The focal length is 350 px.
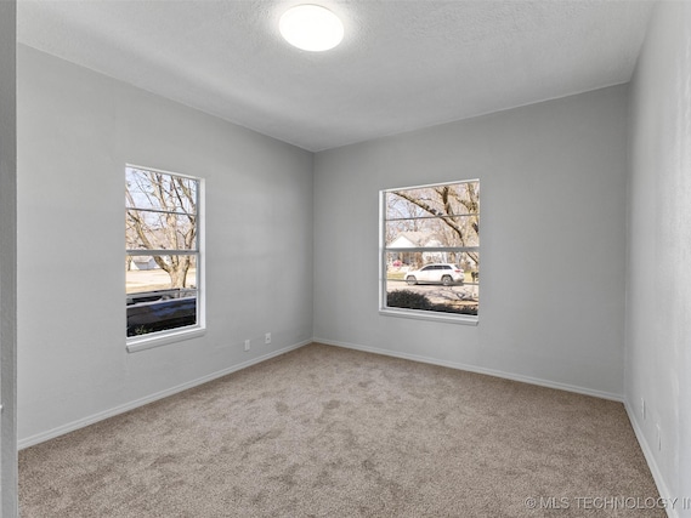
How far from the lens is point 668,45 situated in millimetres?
1768

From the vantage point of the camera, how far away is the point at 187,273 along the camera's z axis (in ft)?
11.6

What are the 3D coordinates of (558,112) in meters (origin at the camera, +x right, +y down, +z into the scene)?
(1.99, -1.37, 3.20)

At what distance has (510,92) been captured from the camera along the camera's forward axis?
3.12m

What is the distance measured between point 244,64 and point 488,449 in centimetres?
326

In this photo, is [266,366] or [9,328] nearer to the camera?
[9,328]

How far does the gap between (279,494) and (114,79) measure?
3256 mm

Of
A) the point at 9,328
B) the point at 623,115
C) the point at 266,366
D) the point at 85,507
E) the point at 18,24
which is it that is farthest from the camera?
the point at 266,366

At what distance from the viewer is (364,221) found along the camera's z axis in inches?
177

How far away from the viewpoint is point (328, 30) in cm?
217

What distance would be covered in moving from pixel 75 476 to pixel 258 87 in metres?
3.04

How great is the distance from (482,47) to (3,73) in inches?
104

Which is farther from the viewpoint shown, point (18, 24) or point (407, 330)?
point (407, 330)

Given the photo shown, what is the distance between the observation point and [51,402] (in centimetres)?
257

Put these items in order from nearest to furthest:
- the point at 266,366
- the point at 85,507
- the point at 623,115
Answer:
the point at 85,507 < the point at 623,115 < the point at 266,366

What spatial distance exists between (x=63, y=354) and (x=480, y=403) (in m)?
3.25

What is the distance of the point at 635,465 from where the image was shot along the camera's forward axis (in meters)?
2.06

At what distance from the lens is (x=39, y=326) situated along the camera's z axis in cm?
251

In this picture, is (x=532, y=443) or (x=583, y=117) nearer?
(x=532, y=443)

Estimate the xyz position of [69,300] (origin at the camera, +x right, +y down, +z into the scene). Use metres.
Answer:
(-2.02, 0.30, 2.65)

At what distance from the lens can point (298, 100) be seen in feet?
10.9

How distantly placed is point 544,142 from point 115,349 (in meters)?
4.20

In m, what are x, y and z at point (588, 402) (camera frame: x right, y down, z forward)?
(2.08, 1.23, 2.93)
